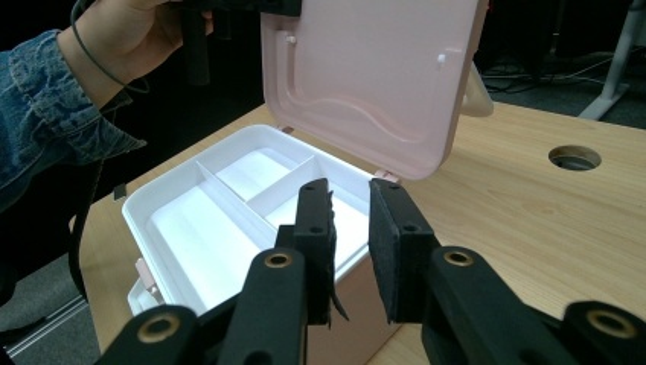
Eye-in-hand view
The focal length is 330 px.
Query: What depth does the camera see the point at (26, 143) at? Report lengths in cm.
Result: The camera is 30.4 cm from the point at (26, 143).
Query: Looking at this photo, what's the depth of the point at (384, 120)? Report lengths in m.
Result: It's about 0.282 m away.
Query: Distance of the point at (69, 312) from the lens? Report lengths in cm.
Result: Approximately 129.7 cm.
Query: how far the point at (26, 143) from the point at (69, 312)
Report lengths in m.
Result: About 1.348 m apart.
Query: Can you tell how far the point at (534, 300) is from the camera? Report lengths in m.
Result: It's about 0.276 m away.
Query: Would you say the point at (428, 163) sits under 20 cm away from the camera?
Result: No
